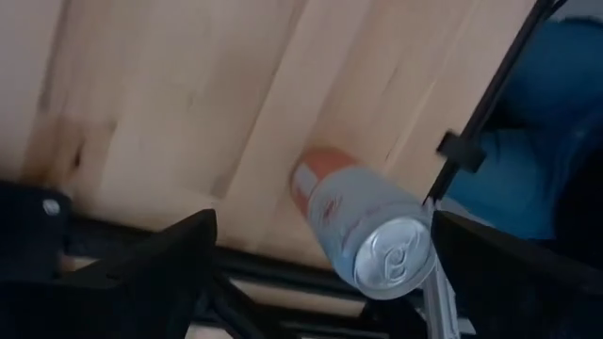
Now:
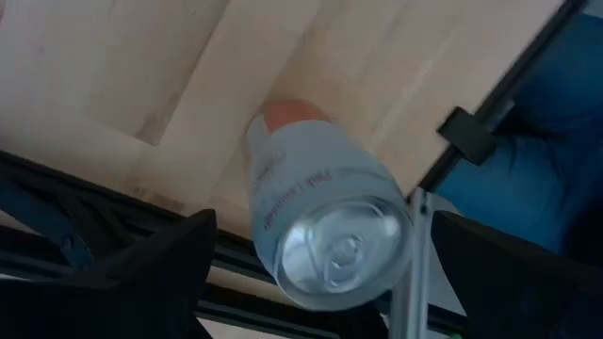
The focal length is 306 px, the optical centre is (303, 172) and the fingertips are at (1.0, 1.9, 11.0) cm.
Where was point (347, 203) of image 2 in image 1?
[393, 223]
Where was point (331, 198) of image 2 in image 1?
[383, 222]
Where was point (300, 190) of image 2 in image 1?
[362, 221]
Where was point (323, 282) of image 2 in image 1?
[384, 279]
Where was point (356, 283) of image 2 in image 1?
[405, 277]
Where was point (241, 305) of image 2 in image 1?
[314, 321]
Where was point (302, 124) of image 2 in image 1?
[342, 173]
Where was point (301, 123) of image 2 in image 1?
[340, 172]
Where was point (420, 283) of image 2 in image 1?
[444, 284]
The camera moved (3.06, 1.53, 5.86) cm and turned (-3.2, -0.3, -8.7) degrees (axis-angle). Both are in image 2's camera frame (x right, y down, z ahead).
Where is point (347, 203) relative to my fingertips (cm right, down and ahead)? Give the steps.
Same point in image 1: (393, 223)
Lens distortion: small
Without the rotation = (393, 223) rotated by (3.2, 0.3, 8.7) degrees = (387, 219)
Shift in x = 387 - 347 = 40 px
Pixels from centre = 387 - 303 = 84 px
Depth = (focal length * move right - pixels from centre * move ahead) / shift = (306 * 3.06 - 84 * 5.86) / 40 = (936.36 - 492.24) / 40 = 444.12 / 40 = 11.1 cm
Right of the camera = (x - centre x) * depth / focal length = (347 - 303) * 11.1 / 306 = 1.6 cm
Down from the camera = (y - centre y) * depth / focal length = (203 - 172) * 11.1 / 306 = 1.1 cm
Offset = (right, down, depth) - fingertips = (1.6, 1.1, 11.1) - (1.0, 1.9, 11.0) = (0.6, -0.8, 0.1) cm
Would closing now pinch that exact spot? yes
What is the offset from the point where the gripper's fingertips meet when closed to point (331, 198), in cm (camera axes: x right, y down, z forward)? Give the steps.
Same point in image 1: (383, 222)
Lens distortion: small
Without the rotation = (383, 222) rotated by (3.2, 0.3, 8.7) degrees = (377, 216)
Shift in x = 377 - 331 = 46 px
Pixels from centre = 377 - 303 = 74 px
Depth = (focal length * move right - pixels from centre * move ahead) / shift = (306 * 3.06 - 74 * 5.86) / 46 = (936.36 - 433.64) / 46 = 502.72 / 46 = 10.9 cm
Right of the camera = (x - centre x) * depth / focal length = (331 - 303) * 10.9 / 306 = 1.0 cm
Down from the camera = (y - centre y) * depth / focal length = (198 - 172) * 10.9 / 306 = 0.9 cm
Offset = (right, down, depth) - fingertips = (1.0, 0.9, 10.9) - (1.0, 1.9, 11.0) = (0.0, -1.0, -0.1) cm
Would closing now pinch that exact spot? yes
